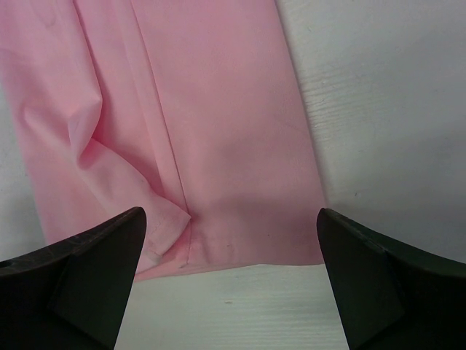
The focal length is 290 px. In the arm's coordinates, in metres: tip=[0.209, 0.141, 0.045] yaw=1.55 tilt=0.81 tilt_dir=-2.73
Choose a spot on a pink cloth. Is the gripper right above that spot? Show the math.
Pink cloth: at (161, 106)
Where the gripper would land: (254, 193)
Gap right in the image ≈ -0.073 m
Gap up in the image ≈ 0.057 m
Image right, in the arm's axes = (cos(yaw), sin(yaw)) = (cos(1.55), sin(1.55)) = (0.021, 1.000)
Image up, in the arm's axes = (-sin(yaw), cos(yaw)) = (-1.000, 0.021)
Move = gap right × image right + gap up × image up = -0.073 × (0.021, 1.000) + 0.057 × (-1.000, 0.021) = (-0.059, -0.072) m
Target = tip + move = (0.209, 0.141) + (-0.059, -0.072) = (0.150, 0.069) m
Distance to move = √((-0.059)² + (-0.072)²) = 0.093 m
Lined up (within 0.02 m)? 0.093 ≥ 0.02, so no
